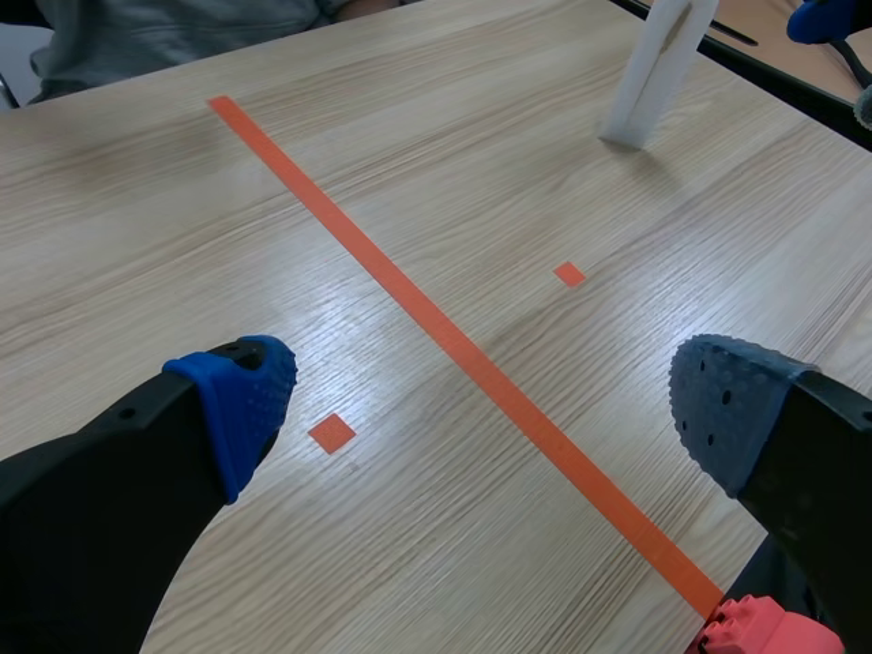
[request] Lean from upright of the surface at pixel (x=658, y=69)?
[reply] ~1°.
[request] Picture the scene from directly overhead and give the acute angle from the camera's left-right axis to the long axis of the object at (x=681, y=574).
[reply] ~49°.
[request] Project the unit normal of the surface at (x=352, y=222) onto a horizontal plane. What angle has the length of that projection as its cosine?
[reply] ~90°.
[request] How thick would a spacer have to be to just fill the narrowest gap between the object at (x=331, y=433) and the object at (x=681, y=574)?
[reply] ~8 centimetres.
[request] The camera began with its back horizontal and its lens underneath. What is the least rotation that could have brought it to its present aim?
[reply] ~35°.
